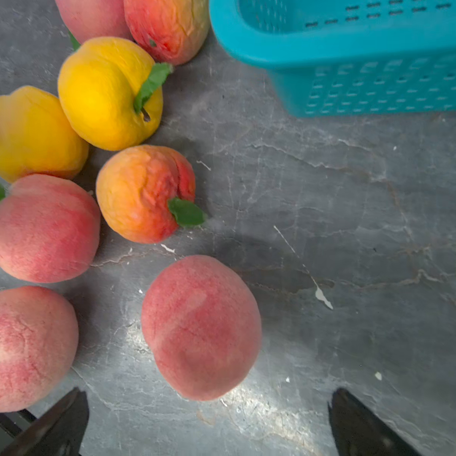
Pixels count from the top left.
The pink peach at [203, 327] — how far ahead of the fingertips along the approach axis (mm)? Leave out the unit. 33
